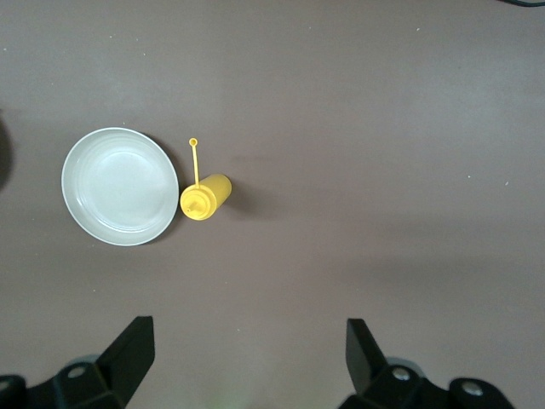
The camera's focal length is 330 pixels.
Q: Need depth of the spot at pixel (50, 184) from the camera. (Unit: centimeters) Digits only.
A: 57.1
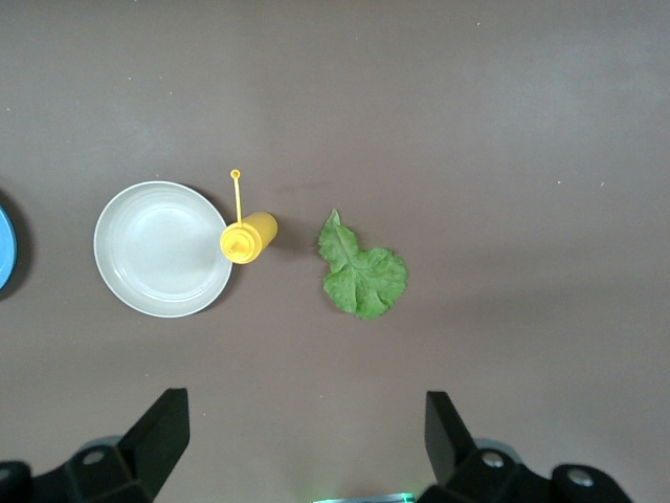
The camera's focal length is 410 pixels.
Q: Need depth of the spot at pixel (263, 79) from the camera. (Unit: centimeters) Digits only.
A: 55.1
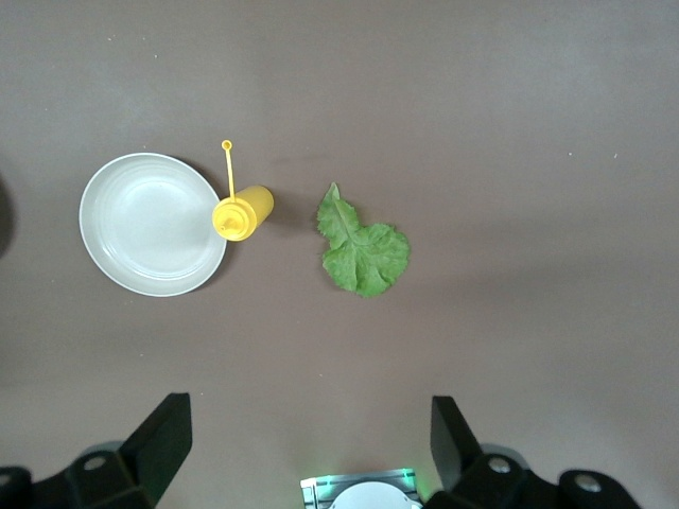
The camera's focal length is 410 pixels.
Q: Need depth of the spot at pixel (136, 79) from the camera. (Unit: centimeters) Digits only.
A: 52.4
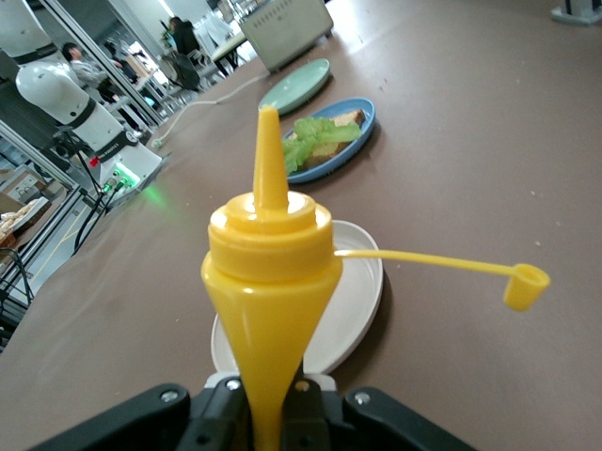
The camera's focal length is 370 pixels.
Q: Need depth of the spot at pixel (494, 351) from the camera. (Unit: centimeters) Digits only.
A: 24.5
